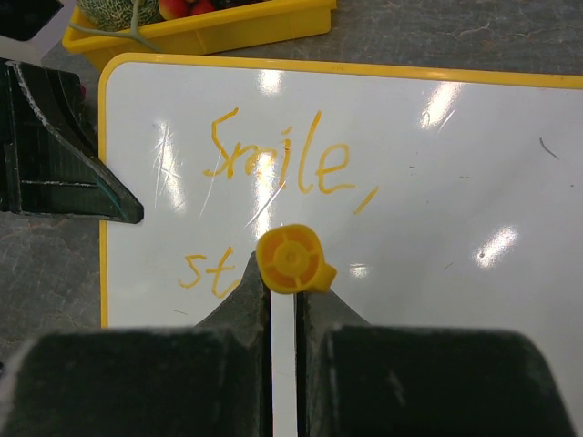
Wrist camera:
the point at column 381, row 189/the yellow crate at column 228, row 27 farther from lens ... yellow crate at column 228, row 27
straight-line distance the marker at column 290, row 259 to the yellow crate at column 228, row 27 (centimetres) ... 45.1
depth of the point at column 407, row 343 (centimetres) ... 3.8
